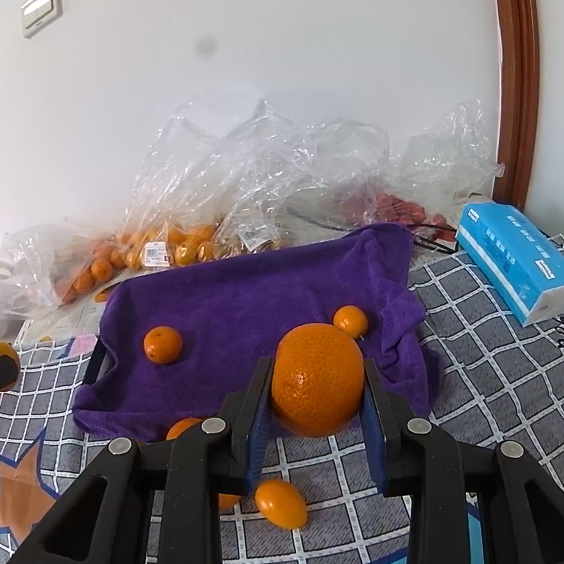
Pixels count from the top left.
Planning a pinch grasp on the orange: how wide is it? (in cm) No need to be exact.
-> 3 cm
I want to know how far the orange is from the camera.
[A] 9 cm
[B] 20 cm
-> A
